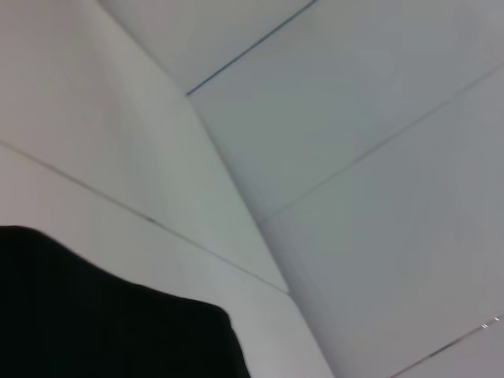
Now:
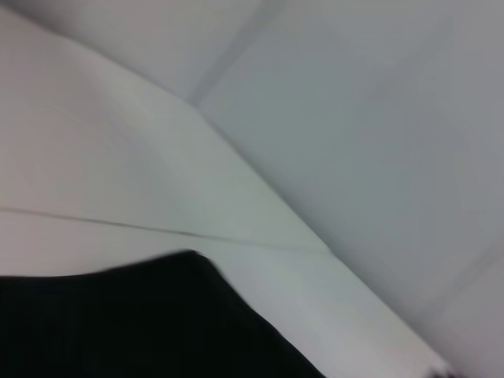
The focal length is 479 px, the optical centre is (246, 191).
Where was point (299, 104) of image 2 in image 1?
[284, 112]
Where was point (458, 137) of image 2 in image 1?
[433, 188]
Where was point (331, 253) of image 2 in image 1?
[277, 273]
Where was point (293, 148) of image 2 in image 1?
[265, 155]
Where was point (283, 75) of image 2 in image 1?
[275, 79]
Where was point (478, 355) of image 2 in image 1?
out of view
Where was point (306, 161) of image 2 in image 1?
[276, 171]
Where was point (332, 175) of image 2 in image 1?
[298, 193]
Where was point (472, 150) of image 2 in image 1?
[443, 204]
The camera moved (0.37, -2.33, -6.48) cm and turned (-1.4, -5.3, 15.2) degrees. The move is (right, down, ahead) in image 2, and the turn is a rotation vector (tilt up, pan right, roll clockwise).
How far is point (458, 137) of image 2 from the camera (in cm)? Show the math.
In image 1: (433, 188)
Lens distortion: small
Without the rotation = (433, 188) rotated by (1.4, 5.3, -15.2) degrees = (477, 119)
Shift in x = 477 - 458 = 19 px
Pixels from centre = 477 - 246 = 231 px
Depth = (focal length * move right - pixels from centre * move ahead) / shift = (479 * 0.37 - 231 * (-6.48)) / 19 = (177.23 - (-1496.88)) / 19 = 1674.11 / 19 = 88.1 cm
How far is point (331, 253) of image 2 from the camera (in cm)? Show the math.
In image 1: (277, 273)
Lens distortion: small
Without the rotation = (277, 273) rotated by (1.4, 5.3, -15.2) degrees = (340, 245)
Shift in x = 340 - 331 = 9 px, too small to triangulate
Estimated depth ≈ 91.3 cm
